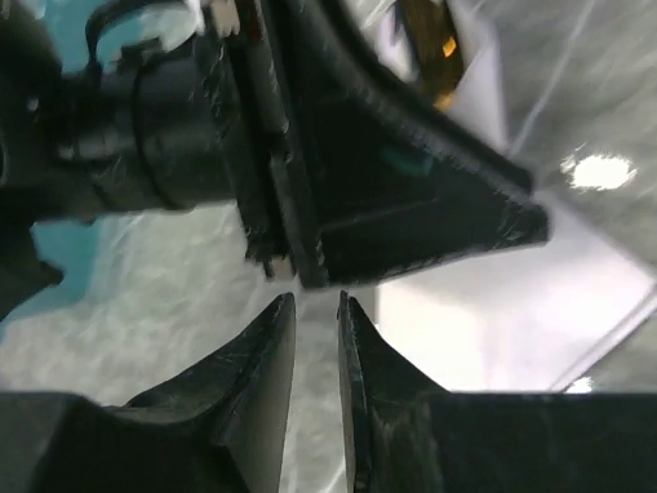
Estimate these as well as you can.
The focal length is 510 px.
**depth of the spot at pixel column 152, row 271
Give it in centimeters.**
40.3 centimeters

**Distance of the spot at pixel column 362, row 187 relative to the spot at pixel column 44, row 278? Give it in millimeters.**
135 millimeters

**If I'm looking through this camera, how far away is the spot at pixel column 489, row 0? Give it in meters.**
0.219 meters

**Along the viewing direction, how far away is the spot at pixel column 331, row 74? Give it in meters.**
0.145 meters

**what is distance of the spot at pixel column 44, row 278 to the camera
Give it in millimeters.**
204 millimeters

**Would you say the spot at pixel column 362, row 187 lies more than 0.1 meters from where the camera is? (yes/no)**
yes

